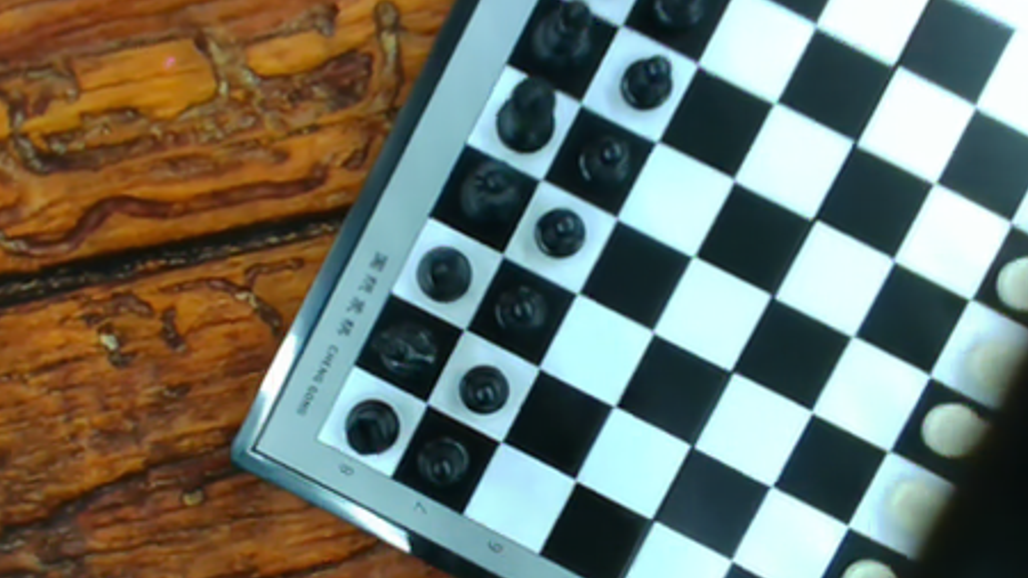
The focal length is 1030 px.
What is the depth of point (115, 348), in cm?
29.6
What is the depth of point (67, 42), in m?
0.292
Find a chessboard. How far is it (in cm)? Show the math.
Location: (745, 181)
Edge pixels: (406, 107), (996, 404)
Apparent size = sqrt((996 - 406)**2 + (404 - 107)**2) = 661 px
Physical size ~ 17.4 cm
Depth = focal length * physical size / apparent size = 1030 * 17.4 / 661 = 27.1 cm
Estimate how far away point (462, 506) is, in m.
0.280
